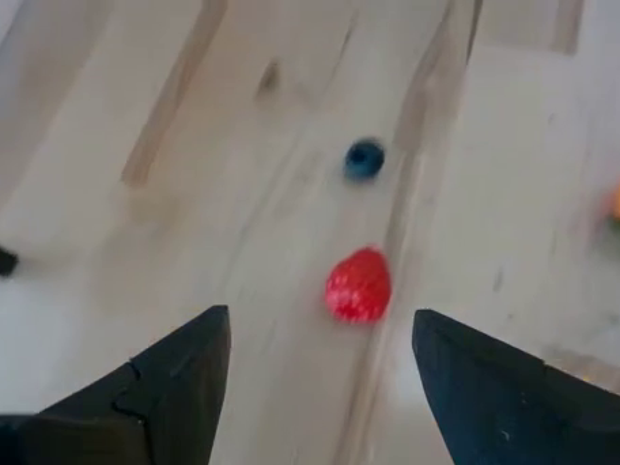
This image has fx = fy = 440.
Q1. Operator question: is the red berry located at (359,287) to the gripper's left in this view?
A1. No.

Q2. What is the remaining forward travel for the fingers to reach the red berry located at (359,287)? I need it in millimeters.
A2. About 38 mm.

